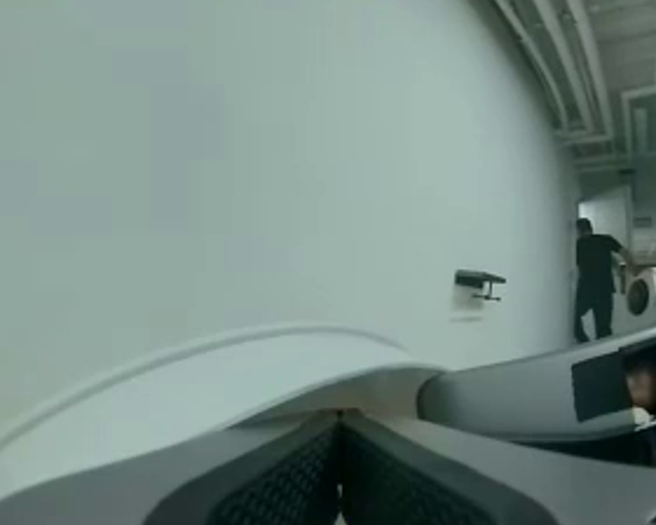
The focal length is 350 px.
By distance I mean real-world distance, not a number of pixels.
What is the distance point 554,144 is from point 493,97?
152.8cm

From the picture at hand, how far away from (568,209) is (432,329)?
9.257ft

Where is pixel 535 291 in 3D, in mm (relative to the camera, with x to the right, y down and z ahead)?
(1288, 196, 2026)

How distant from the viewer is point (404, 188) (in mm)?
978

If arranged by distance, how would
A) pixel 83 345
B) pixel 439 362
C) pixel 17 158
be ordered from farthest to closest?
pixel 439 362 > pixel 83 345 > pixel 17 158

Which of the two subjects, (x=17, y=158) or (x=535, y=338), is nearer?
(x=17, y=158)

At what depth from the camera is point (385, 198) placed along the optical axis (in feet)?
2.999

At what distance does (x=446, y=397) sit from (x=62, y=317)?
0.498 meters

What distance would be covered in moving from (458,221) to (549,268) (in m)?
1.569

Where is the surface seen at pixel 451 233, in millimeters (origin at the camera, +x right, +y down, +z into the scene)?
(426, -99, 1186)

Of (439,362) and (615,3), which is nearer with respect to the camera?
(439,362)

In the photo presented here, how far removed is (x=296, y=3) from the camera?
0.690 metres

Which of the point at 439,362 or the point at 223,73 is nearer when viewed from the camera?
the point at 223,73

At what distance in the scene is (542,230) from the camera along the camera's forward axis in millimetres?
2162

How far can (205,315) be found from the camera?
1.870 feet

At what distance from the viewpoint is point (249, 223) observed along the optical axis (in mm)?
629

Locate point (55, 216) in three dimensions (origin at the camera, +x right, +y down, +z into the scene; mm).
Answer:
(-368, -57, 408)

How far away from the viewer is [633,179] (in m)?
3.337

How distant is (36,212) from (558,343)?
3329 millimetres

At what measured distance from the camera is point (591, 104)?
2.252 metres

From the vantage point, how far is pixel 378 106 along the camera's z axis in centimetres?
89.5

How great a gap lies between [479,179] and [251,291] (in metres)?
1.135

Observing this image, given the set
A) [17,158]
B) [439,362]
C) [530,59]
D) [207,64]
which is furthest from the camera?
[530,59]
